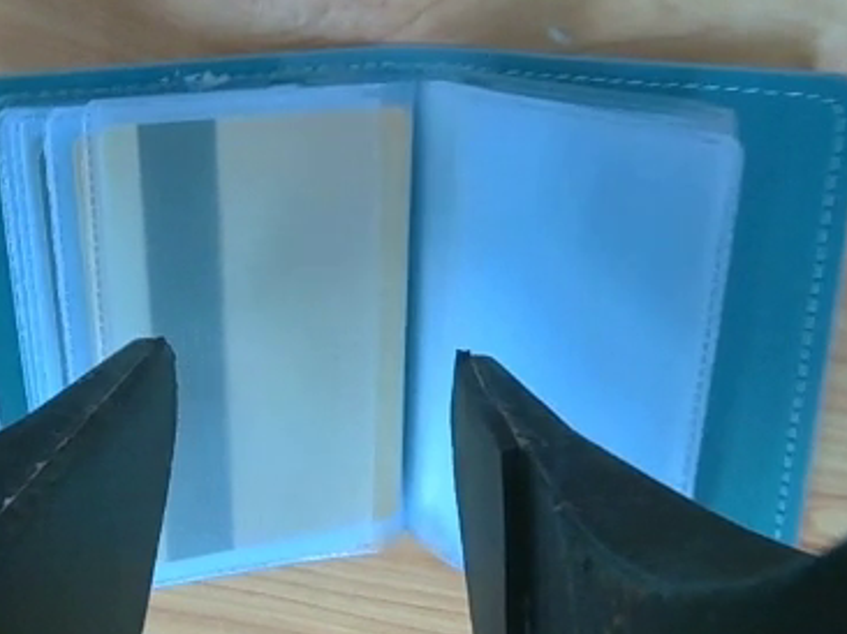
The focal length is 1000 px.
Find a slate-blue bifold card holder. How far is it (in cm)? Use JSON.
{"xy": [355, 211], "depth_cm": 17.9}
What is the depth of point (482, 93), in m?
0.171
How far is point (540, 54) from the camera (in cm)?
17.5
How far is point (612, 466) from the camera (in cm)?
9.6
